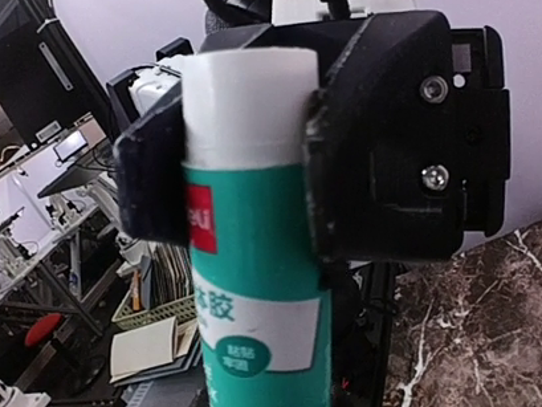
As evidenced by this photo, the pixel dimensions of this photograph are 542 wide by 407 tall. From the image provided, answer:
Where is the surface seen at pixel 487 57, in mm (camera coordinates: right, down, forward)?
(65, -43, 120)

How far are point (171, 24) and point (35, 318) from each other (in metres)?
3.196

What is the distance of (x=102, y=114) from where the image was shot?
686mm

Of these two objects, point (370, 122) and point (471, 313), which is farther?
point (471, 313)

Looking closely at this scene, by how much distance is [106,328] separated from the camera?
3127 millimetres

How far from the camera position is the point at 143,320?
2.914 ft

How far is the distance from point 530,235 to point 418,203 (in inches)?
21.05

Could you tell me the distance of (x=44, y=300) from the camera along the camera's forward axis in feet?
10.607

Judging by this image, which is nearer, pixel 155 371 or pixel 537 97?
pixel 537 97

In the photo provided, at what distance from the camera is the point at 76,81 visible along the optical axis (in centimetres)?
66.5

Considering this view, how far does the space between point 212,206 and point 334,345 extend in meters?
0.472

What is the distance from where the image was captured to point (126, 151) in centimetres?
6.3

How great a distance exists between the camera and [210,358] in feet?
0.242

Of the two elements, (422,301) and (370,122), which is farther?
(422,301)

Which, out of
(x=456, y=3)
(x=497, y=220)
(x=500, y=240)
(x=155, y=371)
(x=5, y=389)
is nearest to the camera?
(x=497, y=220)

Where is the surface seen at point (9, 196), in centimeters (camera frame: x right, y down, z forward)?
(-208.1, -2.7, 322.2)

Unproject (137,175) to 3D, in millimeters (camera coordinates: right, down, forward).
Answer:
(-20, -4, 64)

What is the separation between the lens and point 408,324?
21.83 inches

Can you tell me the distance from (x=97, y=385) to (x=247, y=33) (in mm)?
2787

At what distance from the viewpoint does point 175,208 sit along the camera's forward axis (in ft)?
0.232

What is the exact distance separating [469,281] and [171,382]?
513 mm

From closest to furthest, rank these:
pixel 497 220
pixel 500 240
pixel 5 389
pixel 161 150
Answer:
pixel 161 150, pixel 497 220, pixel 500 240, pixel 5 389

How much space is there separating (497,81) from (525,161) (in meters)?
0.516
